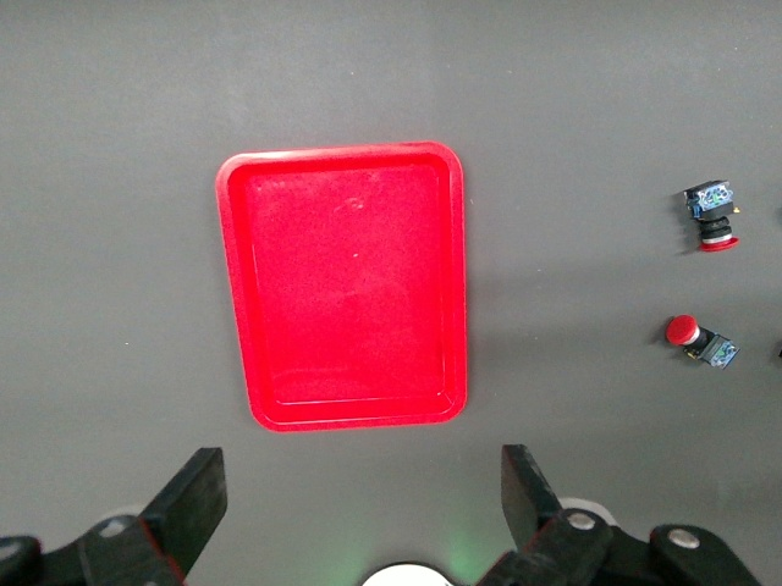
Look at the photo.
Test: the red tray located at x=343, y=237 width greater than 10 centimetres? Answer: yes
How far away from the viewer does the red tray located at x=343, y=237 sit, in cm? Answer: 54.9 centimetres
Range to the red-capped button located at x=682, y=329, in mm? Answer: 566 millimetres
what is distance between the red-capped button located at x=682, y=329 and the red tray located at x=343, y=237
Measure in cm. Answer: 42.0 centimetres
